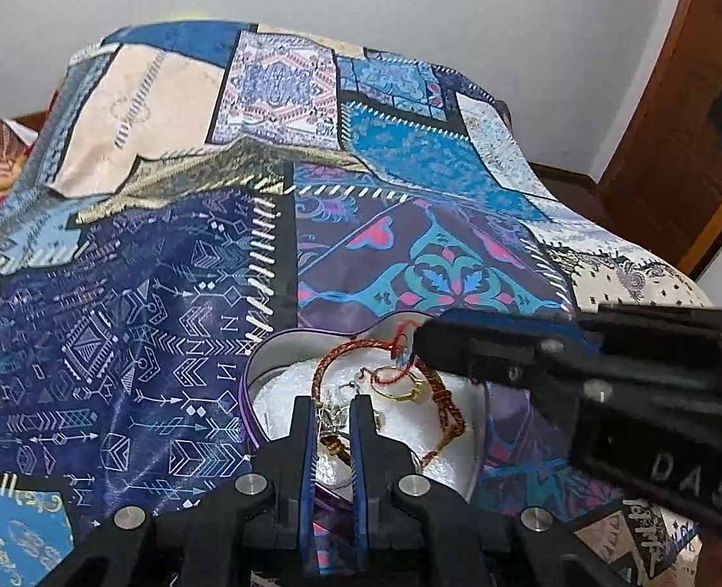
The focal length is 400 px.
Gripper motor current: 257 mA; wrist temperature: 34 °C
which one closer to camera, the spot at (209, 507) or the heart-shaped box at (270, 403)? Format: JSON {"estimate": "spot at (209, 507)"}
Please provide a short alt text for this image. A black gripper is poised over an open container of jewelry on a patchwork-patterned cover.
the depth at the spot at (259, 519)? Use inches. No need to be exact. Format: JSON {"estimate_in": 3}
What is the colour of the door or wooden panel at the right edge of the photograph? Reddish brown
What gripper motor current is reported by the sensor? 257 mA
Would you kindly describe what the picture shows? A black mechanical gripper reaches towards an open heart-shaped box holding bracelets and other jewelry on white padding, set on a patchwork-patterned fabric in a room with a pale wall.
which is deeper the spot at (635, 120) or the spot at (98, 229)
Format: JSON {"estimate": "spot at (635, 120)"}
